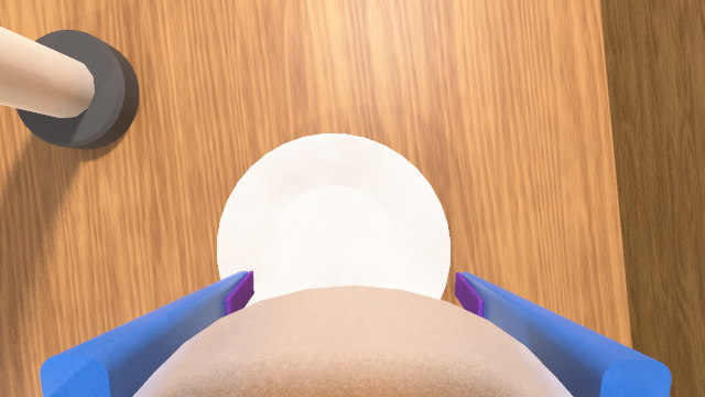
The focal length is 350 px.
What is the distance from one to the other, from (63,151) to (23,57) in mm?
100

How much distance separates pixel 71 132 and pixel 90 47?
66 mm

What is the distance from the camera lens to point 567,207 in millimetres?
270

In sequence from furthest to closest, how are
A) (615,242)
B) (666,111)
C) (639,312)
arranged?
1. (639,312)
2. (666,111)
3. (615,242)

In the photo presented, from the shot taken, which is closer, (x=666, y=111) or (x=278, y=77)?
(x=278, y=77)

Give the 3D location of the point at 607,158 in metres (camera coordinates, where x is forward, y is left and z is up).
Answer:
(0.268, -0.198, 0.031)

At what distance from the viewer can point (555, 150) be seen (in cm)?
26.9

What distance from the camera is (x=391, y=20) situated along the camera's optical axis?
0.892 ft

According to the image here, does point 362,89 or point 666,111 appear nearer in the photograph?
point 362,89

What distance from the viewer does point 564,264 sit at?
0.888 feet

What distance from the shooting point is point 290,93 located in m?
0.276

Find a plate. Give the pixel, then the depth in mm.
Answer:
(334, 221), 273 mm

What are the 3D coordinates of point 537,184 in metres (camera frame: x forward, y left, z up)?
(0.270, -0.144, 0.011)

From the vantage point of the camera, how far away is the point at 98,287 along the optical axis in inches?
11.28

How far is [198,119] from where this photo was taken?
0.918 feet

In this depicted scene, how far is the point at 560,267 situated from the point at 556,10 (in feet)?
0.653

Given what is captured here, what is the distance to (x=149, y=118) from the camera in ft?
0.924
